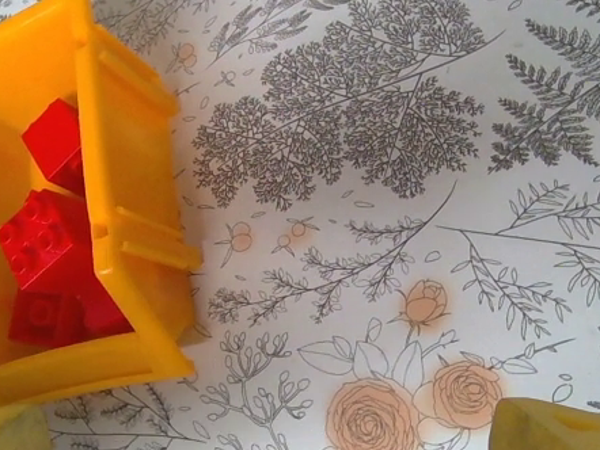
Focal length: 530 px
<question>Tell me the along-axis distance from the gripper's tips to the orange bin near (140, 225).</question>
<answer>~130 millimetres.</answer>
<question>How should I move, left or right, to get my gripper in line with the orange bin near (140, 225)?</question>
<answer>Left.</answer>
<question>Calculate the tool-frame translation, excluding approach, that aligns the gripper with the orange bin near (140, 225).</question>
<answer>Left by 51 millimetres, down by 22 millimetres.</answer>
